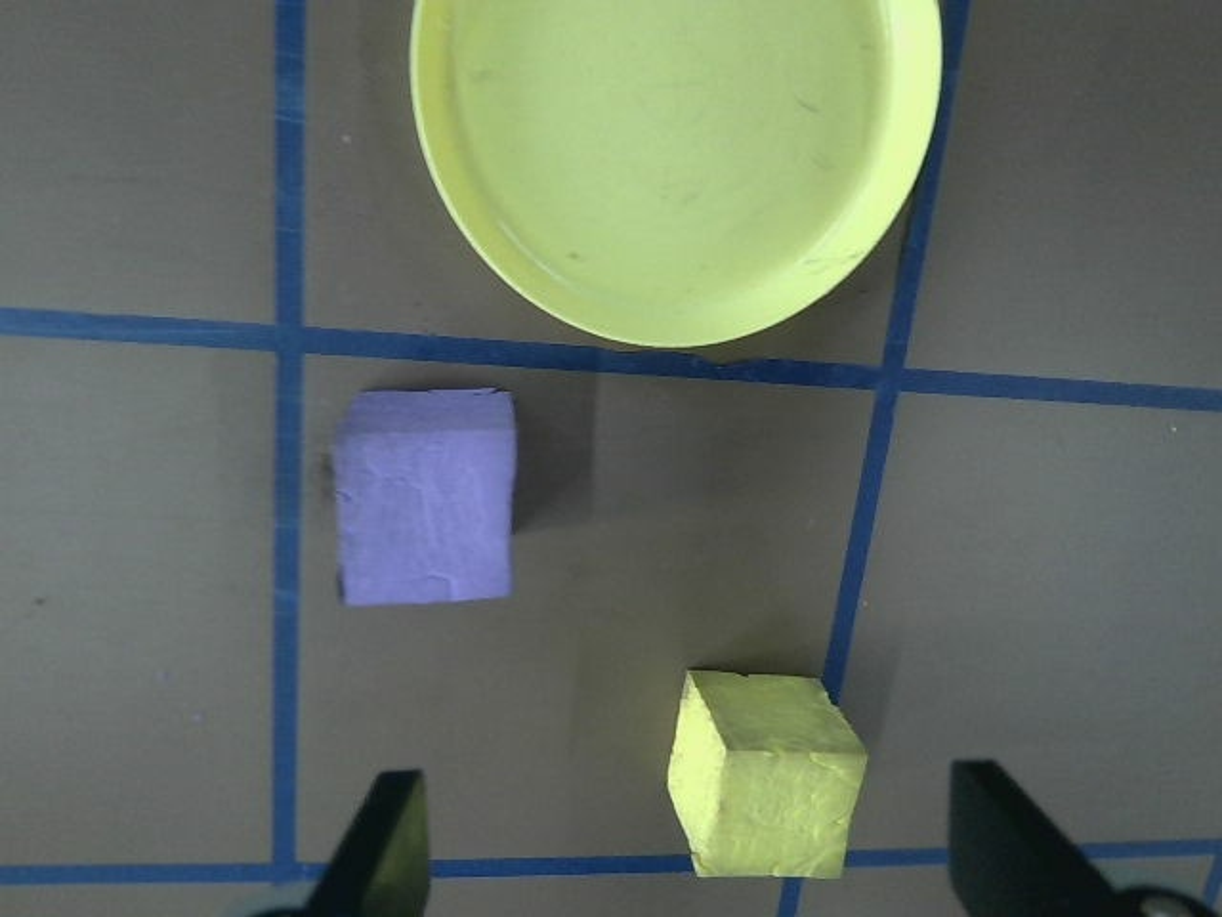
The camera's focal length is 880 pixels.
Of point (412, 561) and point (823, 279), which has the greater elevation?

point (412, 561)

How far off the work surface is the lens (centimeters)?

34.1cm

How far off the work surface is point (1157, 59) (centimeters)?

0.0cm

